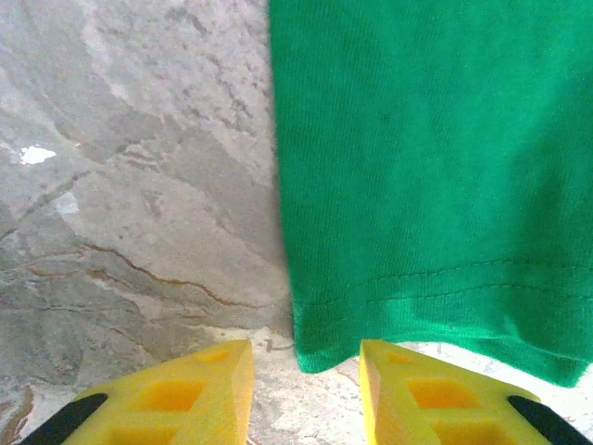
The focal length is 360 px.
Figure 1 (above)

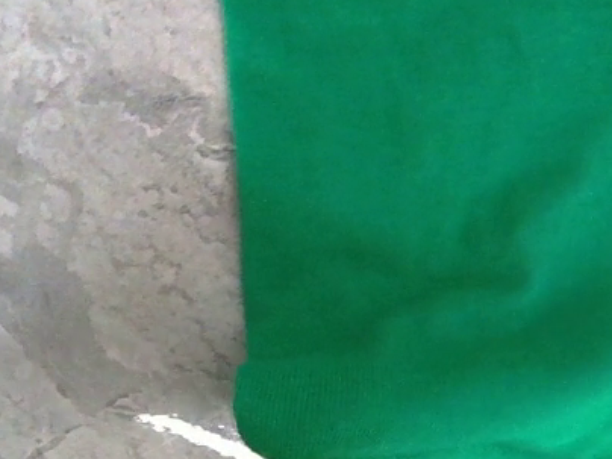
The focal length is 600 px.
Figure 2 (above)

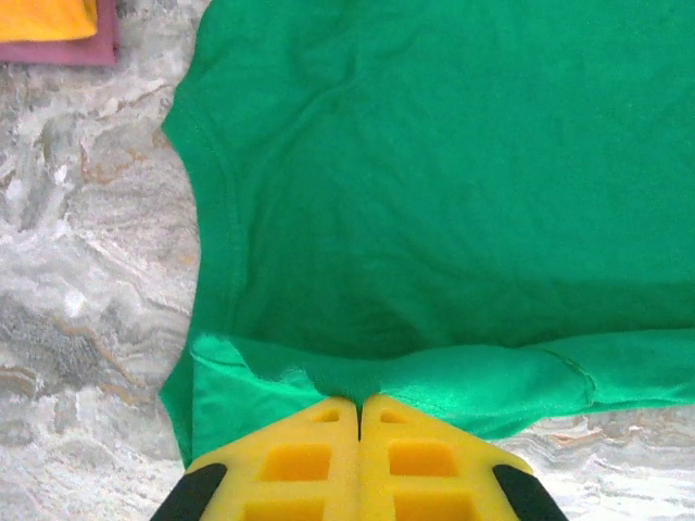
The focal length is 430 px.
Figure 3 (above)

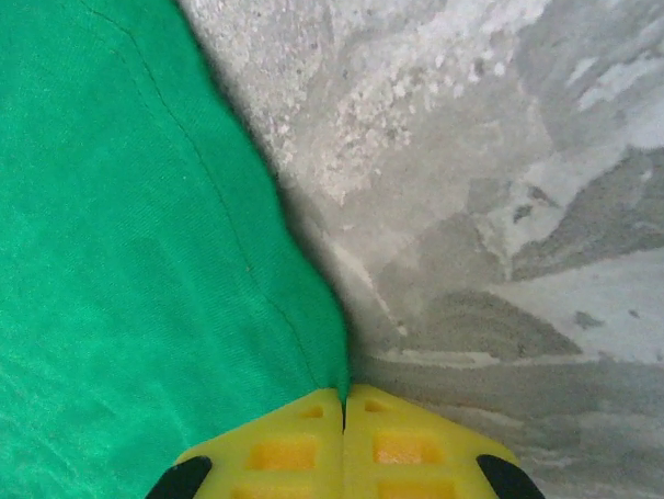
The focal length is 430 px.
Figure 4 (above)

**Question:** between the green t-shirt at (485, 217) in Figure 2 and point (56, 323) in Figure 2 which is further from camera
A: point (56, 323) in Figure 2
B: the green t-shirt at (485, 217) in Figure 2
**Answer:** B

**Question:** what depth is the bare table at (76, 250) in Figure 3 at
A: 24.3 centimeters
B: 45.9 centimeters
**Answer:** A

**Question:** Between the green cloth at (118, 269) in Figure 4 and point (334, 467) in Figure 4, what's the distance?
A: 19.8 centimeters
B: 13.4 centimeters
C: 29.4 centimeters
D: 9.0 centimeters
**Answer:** D

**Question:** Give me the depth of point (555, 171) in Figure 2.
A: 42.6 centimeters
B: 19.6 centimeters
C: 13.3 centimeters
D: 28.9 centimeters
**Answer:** C

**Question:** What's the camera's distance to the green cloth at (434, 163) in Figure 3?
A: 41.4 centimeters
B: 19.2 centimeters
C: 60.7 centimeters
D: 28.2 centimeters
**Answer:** D

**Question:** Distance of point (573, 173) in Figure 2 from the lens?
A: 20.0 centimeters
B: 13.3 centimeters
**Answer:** B

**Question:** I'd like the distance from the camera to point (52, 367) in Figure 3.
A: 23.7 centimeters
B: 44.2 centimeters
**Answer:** A

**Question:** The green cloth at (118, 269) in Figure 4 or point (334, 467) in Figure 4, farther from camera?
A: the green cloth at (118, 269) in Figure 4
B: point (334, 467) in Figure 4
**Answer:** A

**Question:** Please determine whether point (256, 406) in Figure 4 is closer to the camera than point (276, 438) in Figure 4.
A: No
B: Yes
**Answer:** A

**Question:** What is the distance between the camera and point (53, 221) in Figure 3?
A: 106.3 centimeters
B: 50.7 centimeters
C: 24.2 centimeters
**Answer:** C

